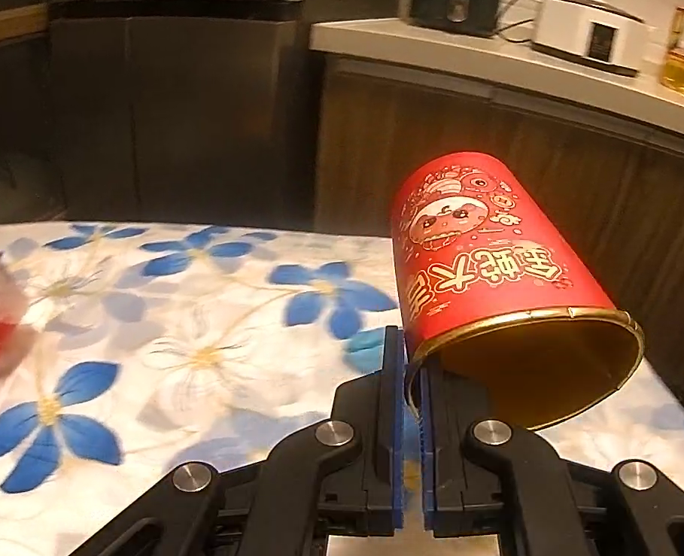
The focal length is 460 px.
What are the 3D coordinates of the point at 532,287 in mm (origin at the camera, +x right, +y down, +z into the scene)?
(44, 3, 103)

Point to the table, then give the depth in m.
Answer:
(114, 400), 0.253 m

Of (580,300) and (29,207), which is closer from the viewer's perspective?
(580,300)

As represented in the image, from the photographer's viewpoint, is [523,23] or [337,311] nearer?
[337,311]

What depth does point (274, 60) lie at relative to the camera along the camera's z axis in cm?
70.5

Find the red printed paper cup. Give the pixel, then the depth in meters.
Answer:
(494, 265), 0.110 meters

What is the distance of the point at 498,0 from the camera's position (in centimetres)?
92.5

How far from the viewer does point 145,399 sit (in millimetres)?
257

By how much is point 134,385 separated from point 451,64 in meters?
0.692

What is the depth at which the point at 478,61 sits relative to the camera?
0.692 m

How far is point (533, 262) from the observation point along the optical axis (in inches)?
4.36

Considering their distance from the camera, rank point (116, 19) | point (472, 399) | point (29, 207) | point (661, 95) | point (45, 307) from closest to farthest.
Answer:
point (472, 399) < point (45, 307) < point (661, 95) < point (116, 19) < point (29, 207)

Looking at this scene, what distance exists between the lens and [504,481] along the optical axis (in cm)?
6.9

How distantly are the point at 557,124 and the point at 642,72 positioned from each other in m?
0.556

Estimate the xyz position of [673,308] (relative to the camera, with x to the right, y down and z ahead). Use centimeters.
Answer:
(68.3, 8.1, 79.2)

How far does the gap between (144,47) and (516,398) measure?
36.22 inches

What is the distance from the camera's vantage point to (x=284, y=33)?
693 millimetres

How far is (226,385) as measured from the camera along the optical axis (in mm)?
275

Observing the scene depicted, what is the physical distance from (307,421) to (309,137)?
0.734 meters
